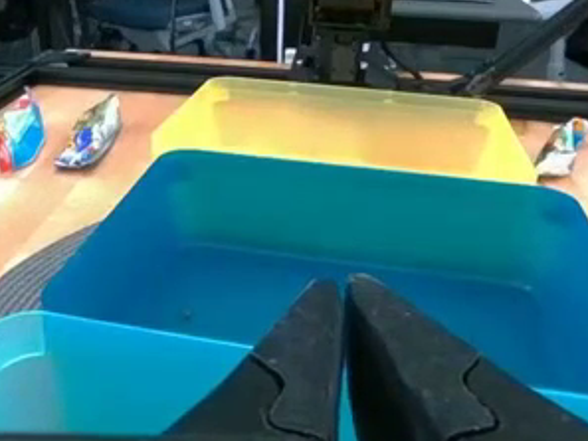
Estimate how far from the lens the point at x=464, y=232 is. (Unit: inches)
16.4 inches
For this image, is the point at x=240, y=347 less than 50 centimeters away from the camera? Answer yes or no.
yes
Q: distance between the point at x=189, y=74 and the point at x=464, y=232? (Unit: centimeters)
48.7 centimeters
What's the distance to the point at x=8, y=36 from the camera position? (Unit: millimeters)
2355 millimeters
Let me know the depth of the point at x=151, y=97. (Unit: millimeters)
742 millimeters
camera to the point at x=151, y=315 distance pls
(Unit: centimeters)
37.1 centimeters
